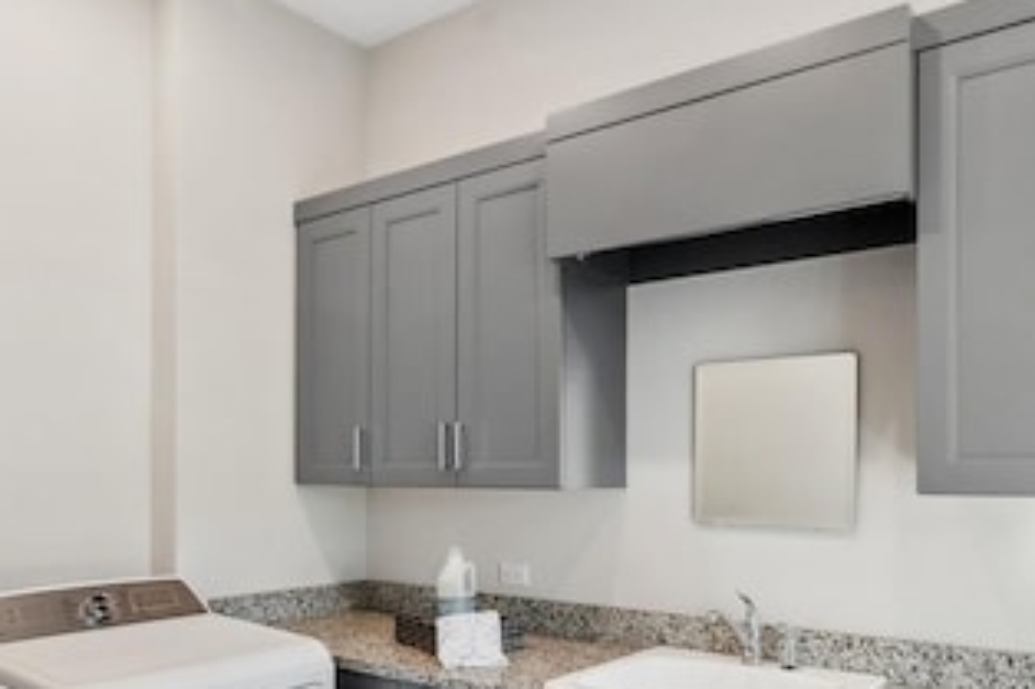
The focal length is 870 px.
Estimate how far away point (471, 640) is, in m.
2.363
